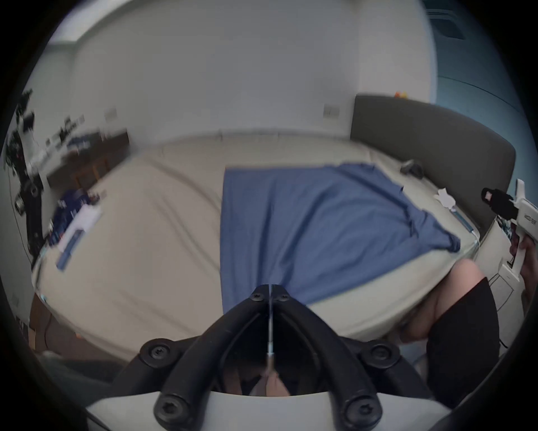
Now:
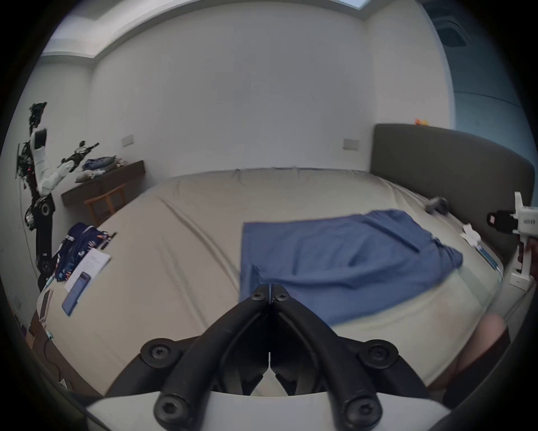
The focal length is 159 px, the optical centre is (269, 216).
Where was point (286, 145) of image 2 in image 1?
[267, 109]
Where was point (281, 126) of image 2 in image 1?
[263, 91]
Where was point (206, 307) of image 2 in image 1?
[193, 228]
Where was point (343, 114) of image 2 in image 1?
[325, 83]
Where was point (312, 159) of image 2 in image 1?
[292, 123]
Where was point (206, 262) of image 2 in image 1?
[193, 198]
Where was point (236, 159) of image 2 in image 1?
[218, 123]
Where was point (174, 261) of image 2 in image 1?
[163, 201]
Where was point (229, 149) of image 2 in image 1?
[211, 113]
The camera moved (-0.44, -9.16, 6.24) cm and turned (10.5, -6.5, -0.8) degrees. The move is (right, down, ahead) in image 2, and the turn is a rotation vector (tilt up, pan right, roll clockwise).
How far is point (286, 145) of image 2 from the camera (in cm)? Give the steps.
Same point in image 1: (267, 109)
Lens distortion: too large to triangulate
Estimated depth ≈ 127.1 cm
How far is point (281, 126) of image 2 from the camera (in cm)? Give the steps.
Same point in image 1: (263, 91)
Lens distortion: too large to triangulate
Estimated depth ≈ 119.2 cm
